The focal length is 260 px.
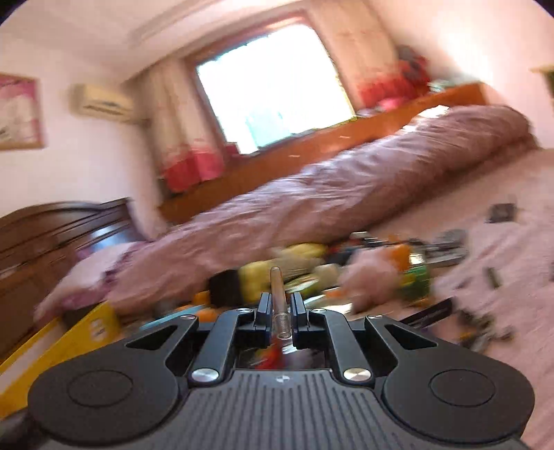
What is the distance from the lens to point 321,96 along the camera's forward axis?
2.65 m

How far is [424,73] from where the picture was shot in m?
1.89

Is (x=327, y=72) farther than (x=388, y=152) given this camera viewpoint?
Yes

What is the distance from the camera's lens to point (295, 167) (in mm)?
2417

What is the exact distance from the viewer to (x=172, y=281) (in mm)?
583

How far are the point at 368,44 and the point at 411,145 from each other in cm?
264.5

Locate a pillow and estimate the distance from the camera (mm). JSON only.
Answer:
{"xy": [89, 273], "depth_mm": 742}

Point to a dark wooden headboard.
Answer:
(44, 235)

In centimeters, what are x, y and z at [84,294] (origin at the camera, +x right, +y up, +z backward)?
(-63.6, -17.7, -63.3)

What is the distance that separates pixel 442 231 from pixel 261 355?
344 millimetres

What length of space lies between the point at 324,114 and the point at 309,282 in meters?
2.83

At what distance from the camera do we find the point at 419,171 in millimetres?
506

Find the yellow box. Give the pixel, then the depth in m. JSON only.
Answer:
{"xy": [79, 332], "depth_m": 0.435}

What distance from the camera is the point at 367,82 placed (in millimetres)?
2416

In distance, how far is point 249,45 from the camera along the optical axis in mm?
2480

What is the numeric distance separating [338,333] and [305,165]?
8.053 ft

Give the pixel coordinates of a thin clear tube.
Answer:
(277, 294)

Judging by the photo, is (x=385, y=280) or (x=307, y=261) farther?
(x=307, y=261)

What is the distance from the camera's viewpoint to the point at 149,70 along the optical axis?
2335 millimetres

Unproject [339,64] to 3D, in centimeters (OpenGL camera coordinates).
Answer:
(65.6, 200.3, -241.9)

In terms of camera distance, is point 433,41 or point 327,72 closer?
point 433,41
